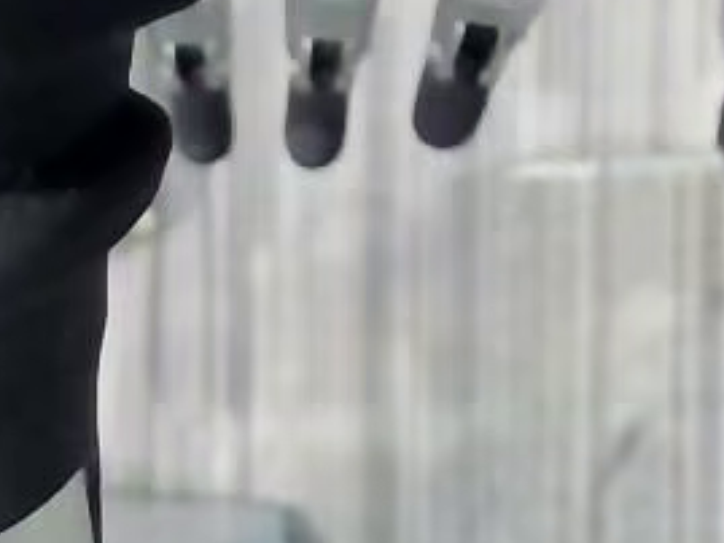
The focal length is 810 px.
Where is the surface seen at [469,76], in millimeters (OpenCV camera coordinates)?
(22, -40, 166)

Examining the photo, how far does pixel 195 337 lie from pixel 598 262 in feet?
1.197

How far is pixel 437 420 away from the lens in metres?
0.659

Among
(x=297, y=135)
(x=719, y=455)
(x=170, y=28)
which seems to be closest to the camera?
(x=170, y=28)

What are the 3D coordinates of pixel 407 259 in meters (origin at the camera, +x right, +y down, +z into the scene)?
(0.036, -0.010, 0.661)

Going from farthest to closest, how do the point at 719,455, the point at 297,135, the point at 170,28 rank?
the point at 719,455, the point at 297,135, the point at 170,28

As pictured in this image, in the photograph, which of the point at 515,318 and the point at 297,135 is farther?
the point at 515,318

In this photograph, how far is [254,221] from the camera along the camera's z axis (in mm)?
718

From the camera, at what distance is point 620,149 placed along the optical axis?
58.9 cm

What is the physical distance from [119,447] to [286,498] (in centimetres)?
19.1

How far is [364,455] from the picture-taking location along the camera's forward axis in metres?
0.688

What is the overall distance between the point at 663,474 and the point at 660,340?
9.3cm

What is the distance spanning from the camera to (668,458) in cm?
59.0

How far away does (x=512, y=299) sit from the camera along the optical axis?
0.629 meters

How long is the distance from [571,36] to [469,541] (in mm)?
391

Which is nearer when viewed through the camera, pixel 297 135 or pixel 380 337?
pixel 297 135

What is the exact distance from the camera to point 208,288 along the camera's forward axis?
2.438 ft

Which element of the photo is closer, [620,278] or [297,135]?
[297,135]

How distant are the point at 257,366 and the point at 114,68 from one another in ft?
2.228

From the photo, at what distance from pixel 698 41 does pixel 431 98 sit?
1.512 ft

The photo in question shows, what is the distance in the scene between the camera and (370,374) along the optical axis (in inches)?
26.82

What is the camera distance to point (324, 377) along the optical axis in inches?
27.50

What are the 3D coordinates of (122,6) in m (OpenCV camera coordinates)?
(-0.017, -0.018, 0.055)
